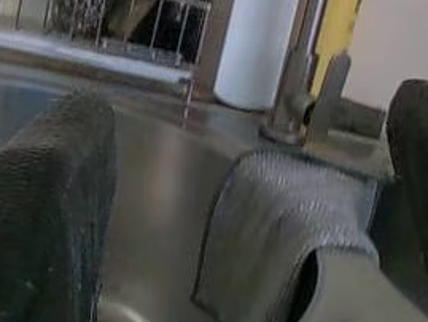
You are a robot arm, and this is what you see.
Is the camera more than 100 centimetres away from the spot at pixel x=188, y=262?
nope

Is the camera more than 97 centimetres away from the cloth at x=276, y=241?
nope

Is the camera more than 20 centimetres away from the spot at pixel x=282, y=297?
yep

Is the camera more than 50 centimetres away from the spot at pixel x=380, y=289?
nope

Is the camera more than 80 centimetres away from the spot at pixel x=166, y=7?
nope

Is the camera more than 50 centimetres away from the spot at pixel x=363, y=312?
nope

